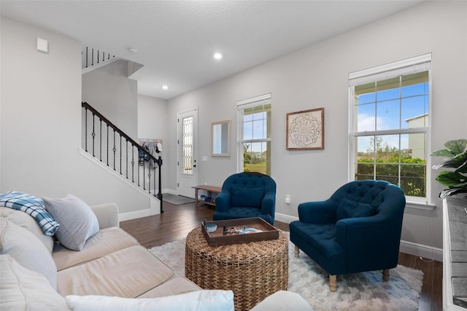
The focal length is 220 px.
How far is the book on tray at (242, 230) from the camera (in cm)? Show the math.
Edge pixels: (222, 232), (262, 230)
True size ≈ 35.5 cm
Size in pixels = √((262 − 222)² + (232 − 230)²) = 40 px
Depth = focal length × true size / size in pixels = 220 × 35.5 / 40 = 195.2 cm
